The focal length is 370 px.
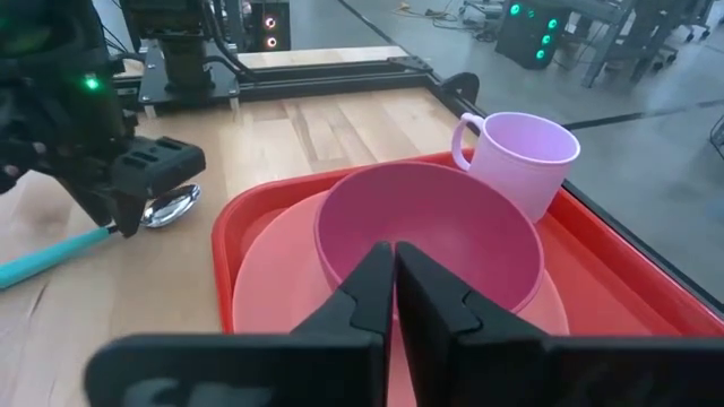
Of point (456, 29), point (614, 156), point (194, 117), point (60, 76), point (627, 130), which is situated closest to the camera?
point (60, 76)

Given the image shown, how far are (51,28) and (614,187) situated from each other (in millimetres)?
2285

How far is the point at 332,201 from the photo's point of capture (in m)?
0.264

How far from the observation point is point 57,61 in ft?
0.688

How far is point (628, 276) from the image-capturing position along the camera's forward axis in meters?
0.325

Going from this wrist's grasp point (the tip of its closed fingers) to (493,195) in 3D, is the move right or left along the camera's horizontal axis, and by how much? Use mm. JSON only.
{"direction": "right", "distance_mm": 91}

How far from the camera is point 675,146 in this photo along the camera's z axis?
2309 millimetres

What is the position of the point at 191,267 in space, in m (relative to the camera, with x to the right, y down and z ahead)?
(-0.143, 0.054, 0.307)

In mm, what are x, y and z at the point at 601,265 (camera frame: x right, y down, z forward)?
(225, 58, 341)

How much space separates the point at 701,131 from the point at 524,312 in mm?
3158

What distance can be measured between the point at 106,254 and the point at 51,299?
0.048 meters

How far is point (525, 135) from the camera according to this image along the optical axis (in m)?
0.359

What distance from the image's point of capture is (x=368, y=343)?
3.5 cm

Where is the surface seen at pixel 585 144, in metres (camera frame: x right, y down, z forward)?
(1.382, -0.365, 2.241)

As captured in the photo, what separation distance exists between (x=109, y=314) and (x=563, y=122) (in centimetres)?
274.9

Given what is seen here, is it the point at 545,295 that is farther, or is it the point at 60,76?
the point at 545,295

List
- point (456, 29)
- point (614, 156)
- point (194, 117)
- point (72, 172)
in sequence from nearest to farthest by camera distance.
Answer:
1. point (72, 172)
2. point (194, 117)
3. point (614, 156)
4. point (456, 29)

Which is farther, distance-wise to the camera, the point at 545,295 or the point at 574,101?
the point at 574,101

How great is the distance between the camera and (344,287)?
7.4 cm

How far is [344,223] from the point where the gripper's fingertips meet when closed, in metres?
0.168

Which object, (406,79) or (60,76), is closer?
(60,76)

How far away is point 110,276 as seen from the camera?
11.57 inches

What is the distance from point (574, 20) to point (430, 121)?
3.475 metres

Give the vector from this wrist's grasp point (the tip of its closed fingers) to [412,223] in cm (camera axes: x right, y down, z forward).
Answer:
(3.2, -0.2, 19.6)

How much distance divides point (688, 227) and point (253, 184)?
211.8 cm

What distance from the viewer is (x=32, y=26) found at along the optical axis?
18.5cm

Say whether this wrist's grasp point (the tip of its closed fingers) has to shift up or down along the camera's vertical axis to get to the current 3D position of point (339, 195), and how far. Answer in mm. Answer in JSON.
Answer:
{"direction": "up", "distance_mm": 25}
